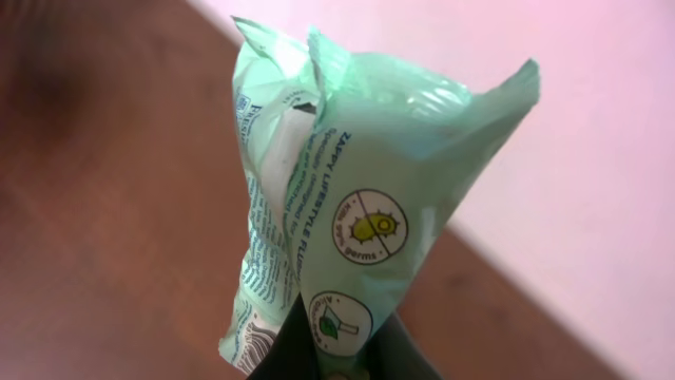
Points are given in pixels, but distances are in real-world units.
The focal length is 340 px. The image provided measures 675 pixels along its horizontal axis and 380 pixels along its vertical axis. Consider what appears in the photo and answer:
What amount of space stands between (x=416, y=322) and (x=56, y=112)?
48.7 cm

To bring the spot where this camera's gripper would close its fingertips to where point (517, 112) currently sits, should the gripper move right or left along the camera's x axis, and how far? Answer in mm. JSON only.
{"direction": "right", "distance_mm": 39}

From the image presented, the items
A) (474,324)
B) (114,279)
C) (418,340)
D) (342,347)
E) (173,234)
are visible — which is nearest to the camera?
(342,347)

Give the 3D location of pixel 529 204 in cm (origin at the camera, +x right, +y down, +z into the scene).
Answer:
(26.0, 2.1, 45.2)

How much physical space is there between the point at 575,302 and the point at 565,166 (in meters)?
0.260

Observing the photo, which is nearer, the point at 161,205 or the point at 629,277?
the point at 161,205

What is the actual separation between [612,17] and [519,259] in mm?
345

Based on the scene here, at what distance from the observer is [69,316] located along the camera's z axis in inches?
11.46

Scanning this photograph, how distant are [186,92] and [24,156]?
183mm

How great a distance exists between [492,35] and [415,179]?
1.163ft

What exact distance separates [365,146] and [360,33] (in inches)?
15.47

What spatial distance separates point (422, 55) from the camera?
395mm

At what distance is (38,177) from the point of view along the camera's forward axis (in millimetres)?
325

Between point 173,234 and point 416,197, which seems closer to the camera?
point 416,197

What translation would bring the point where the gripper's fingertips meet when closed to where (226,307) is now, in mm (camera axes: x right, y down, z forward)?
(-112, 88, 258)

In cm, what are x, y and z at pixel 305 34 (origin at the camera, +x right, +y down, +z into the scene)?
(-3.8, -20.3, 45.0)

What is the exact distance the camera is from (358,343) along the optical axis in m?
0.063

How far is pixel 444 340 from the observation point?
461 millimetres

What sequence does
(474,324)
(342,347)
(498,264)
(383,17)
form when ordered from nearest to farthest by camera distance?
(342,347)
(383,17)
(474,324)
(498,264)

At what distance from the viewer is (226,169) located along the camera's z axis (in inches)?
16.58

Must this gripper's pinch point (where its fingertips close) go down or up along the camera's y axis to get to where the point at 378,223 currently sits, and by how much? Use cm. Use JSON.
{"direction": "up", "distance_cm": 2.8}

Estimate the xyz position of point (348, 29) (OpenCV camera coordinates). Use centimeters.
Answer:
(1.7, -19.6, 41.9)

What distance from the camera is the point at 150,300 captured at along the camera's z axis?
0.324 metres

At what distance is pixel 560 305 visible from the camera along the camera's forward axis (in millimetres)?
544

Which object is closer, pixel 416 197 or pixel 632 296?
pixel 416 197

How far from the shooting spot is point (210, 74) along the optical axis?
0.474m

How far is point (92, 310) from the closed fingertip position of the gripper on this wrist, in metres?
0.306
